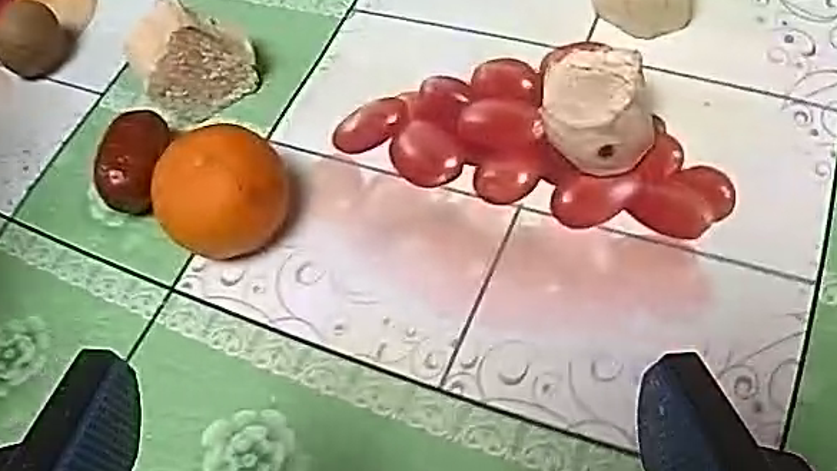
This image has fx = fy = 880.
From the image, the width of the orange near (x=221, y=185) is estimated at 32 mm.
